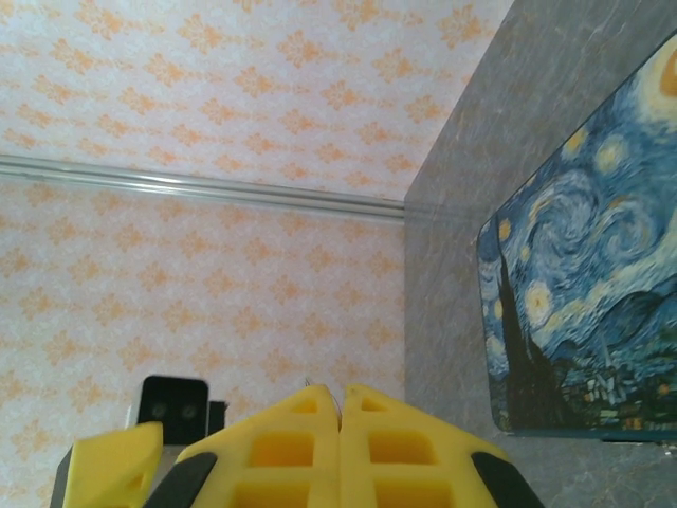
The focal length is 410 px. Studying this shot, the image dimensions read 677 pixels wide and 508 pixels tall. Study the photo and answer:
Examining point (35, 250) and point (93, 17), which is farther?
point (35, 250)

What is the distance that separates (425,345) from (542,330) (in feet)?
1.340

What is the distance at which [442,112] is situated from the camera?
2.009 feet

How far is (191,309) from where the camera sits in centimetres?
75.8

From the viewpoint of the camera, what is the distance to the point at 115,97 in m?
0.630

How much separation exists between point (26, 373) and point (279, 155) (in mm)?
566

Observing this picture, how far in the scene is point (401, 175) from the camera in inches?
30.54

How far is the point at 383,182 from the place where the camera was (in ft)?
2.641

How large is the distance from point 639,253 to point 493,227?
0.375 ft

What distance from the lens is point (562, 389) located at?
17.9cm

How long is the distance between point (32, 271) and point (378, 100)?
0.686 meters

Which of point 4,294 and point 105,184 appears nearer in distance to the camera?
point 4,294

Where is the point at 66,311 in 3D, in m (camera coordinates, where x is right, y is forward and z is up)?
(-0.493, 0.730, -0.109)

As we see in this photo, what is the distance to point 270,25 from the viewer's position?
497 mm

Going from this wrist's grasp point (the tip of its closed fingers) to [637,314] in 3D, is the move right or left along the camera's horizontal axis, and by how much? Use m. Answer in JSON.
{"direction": "right", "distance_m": 0.103}

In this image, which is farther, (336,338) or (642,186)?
(336,338)

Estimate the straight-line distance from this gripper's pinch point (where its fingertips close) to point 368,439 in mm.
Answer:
25

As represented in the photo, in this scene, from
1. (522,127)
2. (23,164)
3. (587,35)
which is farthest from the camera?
(23,164)

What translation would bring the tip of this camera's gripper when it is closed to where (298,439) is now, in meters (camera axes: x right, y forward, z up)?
(-0.008, -0.022, 0.002)

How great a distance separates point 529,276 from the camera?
0.703 ft

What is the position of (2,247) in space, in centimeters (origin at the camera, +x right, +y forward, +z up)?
(-62.9, 75.7, 0.6)

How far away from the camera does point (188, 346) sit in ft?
2.403

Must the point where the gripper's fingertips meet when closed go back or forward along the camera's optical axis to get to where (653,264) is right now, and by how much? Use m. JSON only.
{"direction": "forward", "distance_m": 0.046}

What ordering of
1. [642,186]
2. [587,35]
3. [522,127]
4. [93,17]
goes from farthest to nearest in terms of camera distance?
1. [93,17]
2. [522,127]
3. [587,35]
4. [642,186]

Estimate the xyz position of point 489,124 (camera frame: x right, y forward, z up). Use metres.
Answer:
(0.162, 0.456, 0.140)

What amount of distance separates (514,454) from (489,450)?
1.087 feet

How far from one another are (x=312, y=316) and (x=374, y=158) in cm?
31.4
